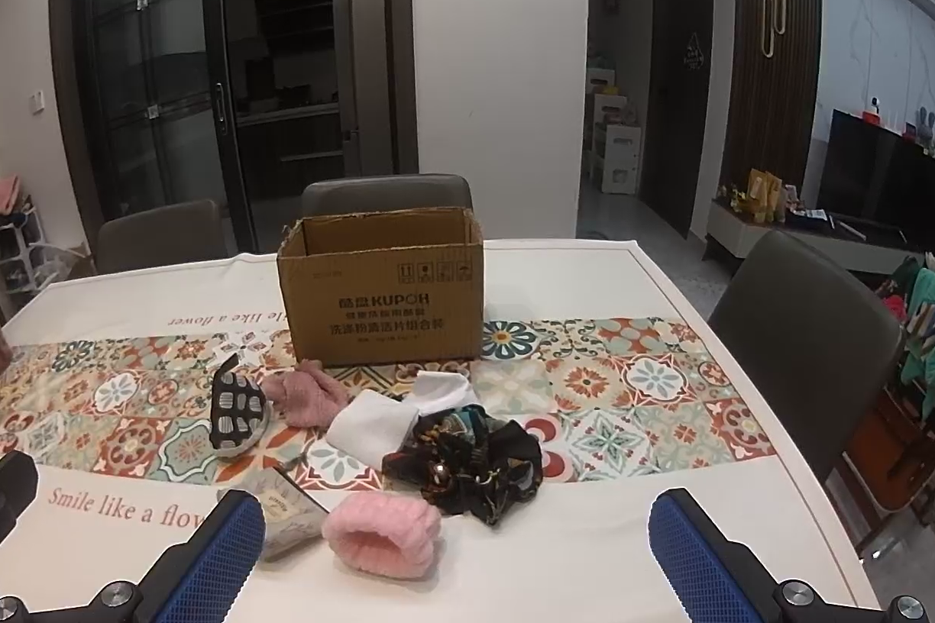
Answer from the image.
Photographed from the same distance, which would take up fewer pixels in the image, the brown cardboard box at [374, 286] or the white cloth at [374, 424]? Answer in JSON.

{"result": "the white cloth"}

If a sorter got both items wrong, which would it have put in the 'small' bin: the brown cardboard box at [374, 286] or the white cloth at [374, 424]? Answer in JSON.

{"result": "the brown cardboard box"}

